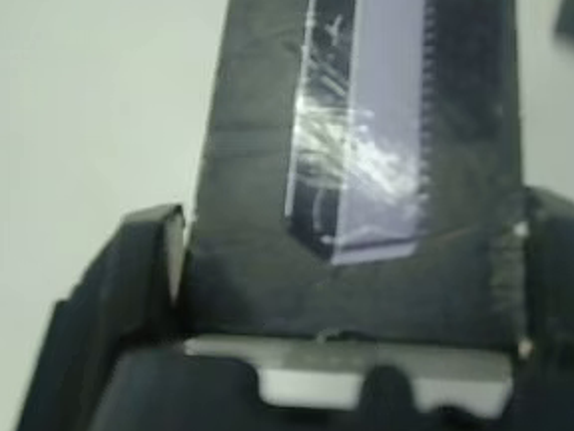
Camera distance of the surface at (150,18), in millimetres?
261 mm.
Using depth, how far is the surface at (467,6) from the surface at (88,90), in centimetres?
17.9 cm.
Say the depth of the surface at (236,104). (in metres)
0.107 m.
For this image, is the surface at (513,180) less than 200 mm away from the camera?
Yes.
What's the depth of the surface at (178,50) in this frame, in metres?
0.250 m.
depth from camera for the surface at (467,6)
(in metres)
0.107 m.
